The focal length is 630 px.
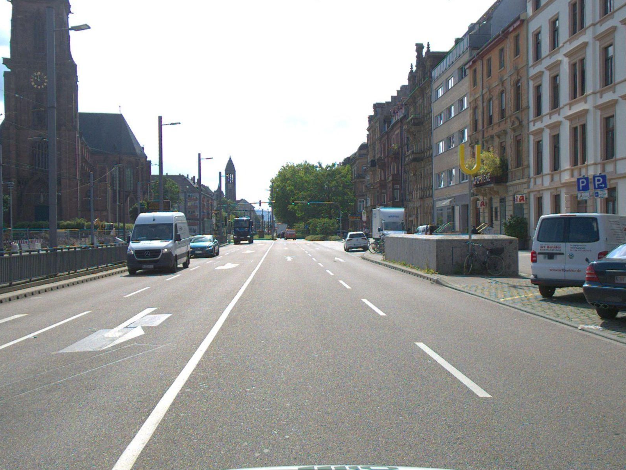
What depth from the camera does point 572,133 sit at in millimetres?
35912

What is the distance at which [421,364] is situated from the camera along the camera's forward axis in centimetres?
754

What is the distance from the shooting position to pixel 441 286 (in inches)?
769

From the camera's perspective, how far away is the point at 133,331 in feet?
34.3

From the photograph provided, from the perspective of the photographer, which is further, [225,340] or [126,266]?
[126,266]

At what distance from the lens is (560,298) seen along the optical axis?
608 inches

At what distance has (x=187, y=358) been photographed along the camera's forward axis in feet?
25.9

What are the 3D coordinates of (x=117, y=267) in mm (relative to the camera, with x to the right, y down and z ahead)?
(-8982, 1417, 29132)

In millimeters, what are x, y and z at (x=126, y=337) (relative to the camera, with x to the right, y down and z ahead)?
(-2865, 1502, 9725)

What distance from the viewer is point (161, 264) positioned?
27.4 m

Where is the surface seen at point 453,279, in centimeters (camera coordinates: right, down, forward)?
(459, 139, 2067)

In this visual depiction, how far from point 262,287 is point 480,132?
125 feet

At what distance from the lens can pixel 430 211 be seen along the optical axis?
69.8m

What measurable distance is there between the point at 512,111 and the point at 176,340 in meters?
40.9

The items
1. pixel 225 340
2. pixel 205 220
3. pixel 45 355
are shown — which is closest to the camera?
pixel 45 355

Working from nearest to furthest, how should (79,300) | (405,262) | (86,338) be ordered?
(86,338)
(79,300)
(405,262)

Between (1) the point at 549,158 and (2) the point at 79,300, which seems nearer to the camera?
(2) the point at 79,300

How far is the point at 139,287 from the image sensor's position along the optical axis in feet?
66.4

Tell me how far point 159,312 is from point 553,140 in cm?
3180

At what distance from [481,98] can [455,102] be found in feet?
26.0

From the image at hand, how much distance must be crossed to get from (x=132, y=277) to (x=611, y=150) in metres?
24.1

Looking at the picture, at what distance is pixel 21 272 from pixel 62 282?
3038 mm

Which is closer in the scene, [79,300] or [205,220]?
[79,300]
